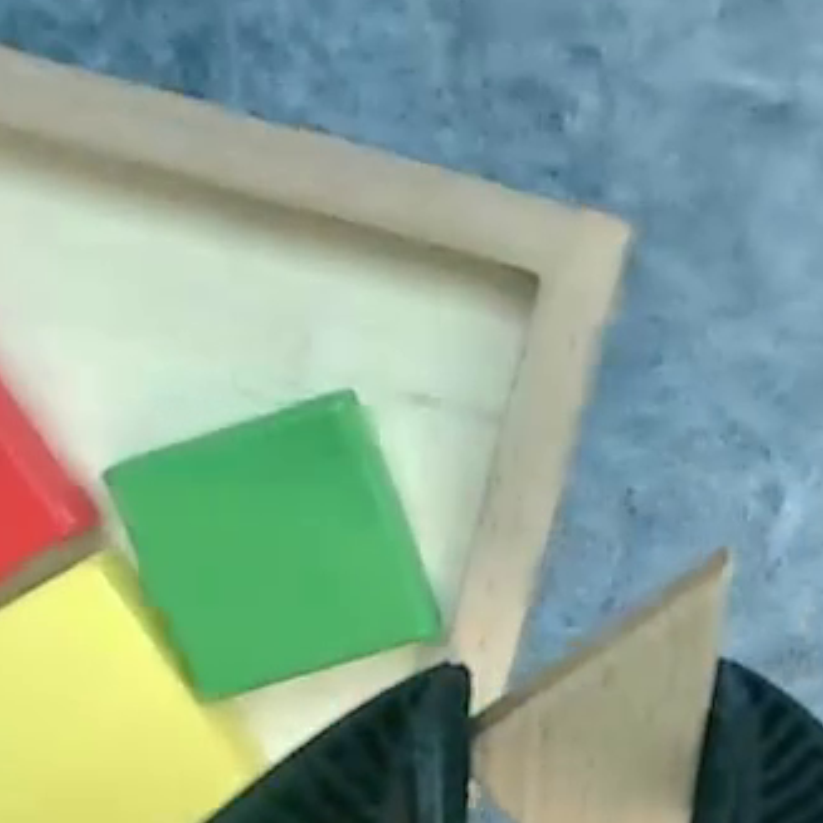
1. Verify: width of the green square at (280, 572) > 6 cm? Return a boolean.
False
